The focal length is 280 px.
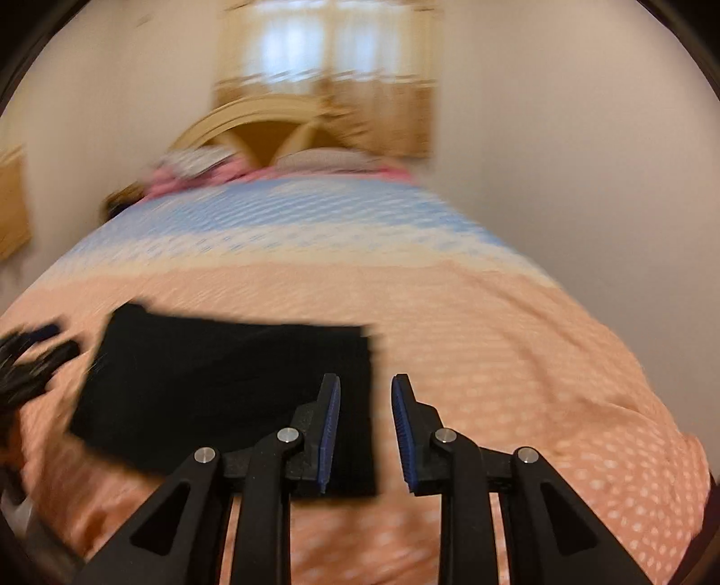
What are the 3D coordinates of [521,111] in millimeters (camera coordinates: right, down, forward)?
(938, -1170, 1130)

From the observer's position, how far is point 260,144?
1471 mm

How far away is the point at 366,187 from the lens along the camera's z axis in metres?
1.03

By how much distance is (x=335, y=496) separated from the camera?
0.545ft

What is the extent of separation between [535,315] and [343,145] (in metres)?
1.64

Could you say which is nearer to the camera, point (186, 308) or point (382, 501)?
point (382, 501)

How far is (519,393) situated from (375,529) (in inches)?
7.07

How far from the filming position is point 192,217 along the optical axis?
0.72m

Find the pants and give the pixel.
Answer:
[225,387]

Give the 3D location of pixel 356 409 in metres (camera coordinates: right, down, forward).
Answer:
(-0.005, 0.081, 0.214)

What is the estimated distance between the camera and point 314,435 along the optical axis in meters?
0.08

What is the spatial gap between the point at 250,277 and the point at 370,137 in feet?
5.12

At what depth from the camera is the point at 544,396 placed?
0.23 meters

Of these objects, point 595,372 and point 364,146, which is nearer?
point 595,372

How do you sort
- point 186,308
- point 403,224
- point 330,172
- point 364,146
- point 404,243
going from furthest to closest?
point 364,146 → point 330,172 → point 403,224 → point 404,243 → point 186,308

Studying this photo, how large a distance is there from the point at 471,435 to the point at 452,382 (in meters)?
0.06

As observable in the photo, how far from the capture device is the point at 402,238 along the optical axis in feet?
1.89

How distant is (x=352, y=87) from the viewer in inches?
53.76
